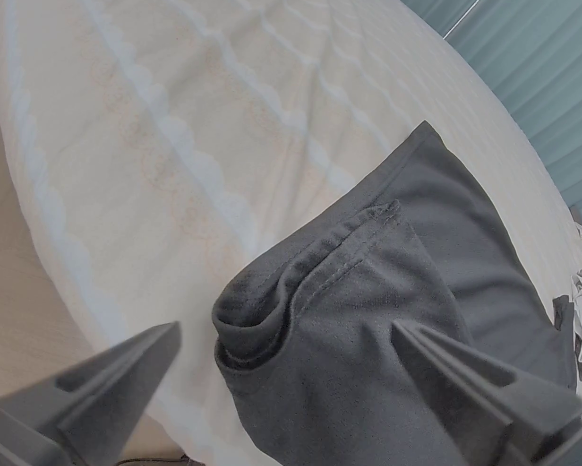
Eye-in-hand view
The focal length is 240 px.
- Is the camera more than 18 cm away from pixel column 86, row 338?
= Nope
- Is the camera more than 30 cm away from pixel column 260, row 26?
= Nope
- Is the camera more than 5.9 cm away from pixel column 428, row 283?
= Yep
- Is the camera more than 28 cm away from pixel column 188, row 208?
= Nope
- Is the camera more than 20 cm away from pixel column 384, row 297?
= Nope
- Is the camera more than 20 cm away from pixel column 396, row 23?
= Yep
